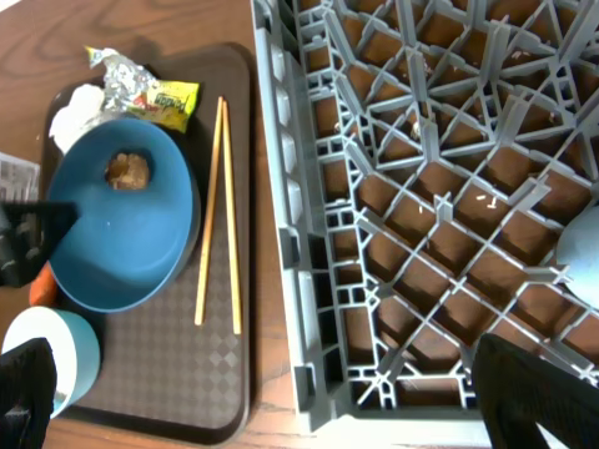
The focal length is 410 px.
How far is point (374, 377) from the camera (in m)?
0.328
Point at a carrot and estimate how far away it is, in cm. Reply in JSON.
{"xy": [44, 297], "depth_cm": 47.6}
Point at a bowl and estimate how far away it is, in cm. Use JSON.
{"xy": [122, 253], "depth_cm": 46.3}
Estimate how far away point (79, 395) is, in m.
0.431
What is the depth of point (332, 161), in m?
0.372
